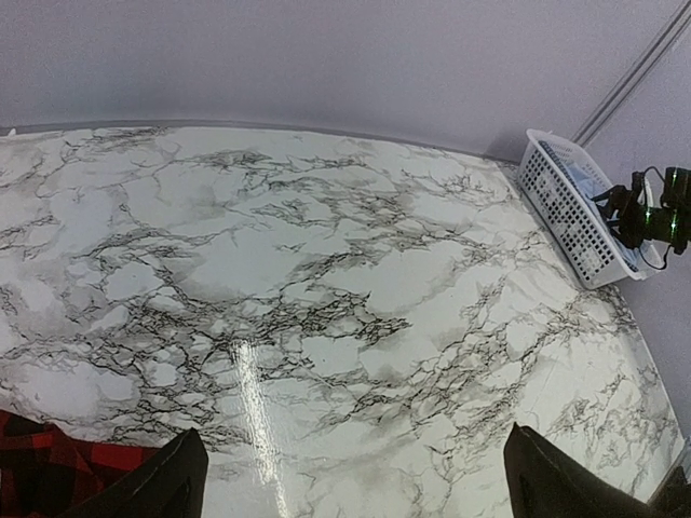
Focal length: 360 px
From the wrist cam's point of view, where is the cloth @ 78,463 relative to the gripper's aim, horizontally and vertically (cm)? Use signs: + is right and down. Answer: -19.3, 11.3
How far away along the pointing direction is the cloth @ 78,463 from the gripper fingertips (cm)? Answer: 4.2
